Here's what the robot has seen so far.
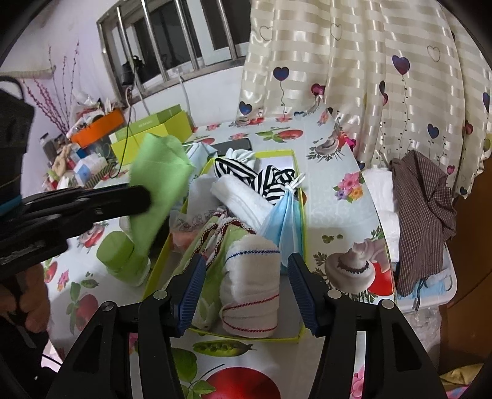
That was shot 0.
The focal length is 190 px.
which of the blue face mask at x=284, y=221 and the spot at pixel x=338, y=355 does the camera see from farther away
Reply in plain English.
The blue face mask at x=284, y=221 sits farther back.
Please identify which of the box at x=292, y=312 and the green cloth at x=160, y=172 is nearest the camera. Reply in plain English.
That's the green cloth.
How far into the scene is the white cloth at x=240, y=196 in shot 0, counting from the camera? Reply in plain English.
Maybe 21.9cm.
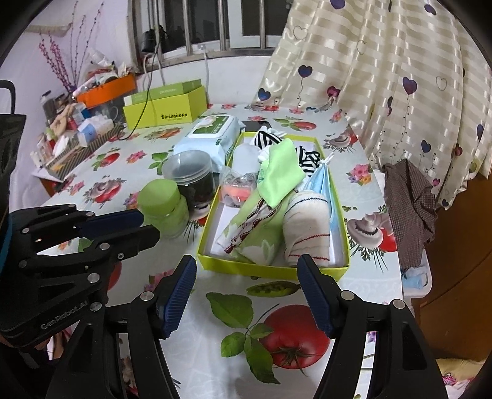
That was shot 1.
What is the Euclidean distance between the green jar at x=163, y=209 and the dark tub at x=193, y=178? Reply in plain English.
5.6cm
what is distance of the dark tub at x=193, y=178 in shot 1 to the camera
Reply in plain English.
Approximately 22.6cm.
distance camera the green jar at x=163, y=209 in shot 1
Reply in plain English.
Around 19.3cm.
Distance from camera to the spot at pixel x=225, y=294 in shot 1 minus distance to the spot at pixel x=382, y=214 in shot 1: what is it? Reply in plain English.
Approximately -4.6cm.
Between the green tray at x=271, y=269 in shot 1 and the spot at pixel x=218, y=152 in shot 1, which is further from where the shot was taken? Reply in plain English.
The spot at pixel x=218, y=152 in shot 1, it's more distant.
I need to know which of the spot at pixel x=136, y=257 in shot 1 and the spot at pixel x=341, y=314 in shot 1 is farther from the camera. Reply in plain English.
That would be the spot at pixel x=136, y=257 in shot 1.
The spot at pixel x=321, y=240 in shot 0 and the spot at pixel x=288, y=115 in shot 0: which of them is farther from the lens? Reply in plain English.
The spot at pixel x=288, y=115 in shot 0 lies farther out.
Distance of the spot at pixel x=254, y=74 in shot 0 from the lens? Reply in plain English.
That's 45.4cm.
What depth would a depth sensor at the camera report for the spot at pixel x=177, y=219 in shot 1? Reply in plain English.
It's 21.4cm away.
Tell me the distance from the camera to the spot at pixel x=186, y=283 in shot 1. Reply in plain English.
It's roughly 9.5cm from the lens.
